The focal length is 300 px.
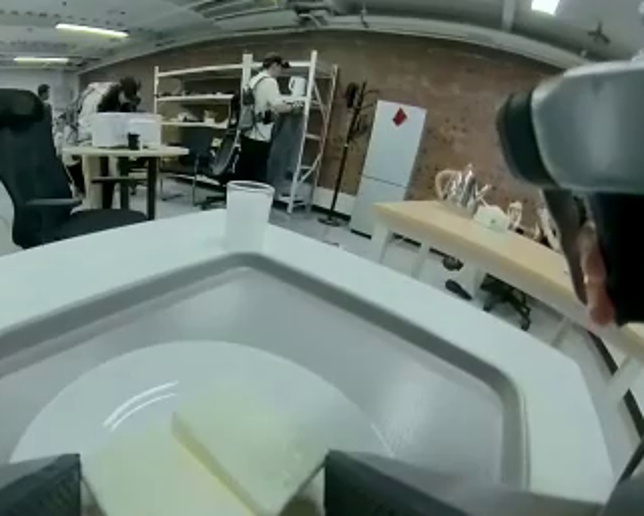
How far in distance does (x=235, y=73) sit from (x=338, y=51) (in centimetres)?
120.1

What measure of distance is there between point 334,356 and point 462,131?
3.453m

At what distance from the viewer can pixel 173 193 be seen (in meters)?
3.246

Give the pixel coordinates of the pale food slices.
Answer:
[181,492]

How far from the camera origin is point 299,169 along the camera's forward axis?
336.5cm

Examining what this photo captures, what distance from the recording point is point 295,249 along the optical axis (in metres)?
0.347

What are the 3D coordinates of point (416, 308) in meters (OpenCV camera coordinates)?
(0.086, 0.043, 0.282)

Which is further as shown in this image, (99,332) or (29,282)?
(29,282)

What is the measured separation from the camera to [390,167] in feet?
9.460

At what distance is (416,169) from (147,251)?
319.5cm

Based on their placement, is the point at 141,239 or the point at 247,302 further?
the point at 141,239

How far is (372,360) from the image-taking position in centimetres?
17.1

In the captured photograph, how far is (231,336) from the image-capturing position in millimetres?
151

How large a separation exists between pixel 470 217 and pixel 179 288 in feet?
4.163

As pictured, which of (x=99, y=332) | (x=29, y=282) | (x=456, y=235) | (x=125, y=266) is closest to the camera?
(x=99, y=332)

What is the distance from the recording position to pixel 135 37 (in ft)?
12.182

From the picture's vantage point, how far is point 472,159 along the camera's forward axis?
3.069 metres

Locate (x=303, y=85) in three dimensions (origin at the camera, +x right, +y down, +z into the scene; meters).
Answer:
(-0.095, -1.793, 3.102)
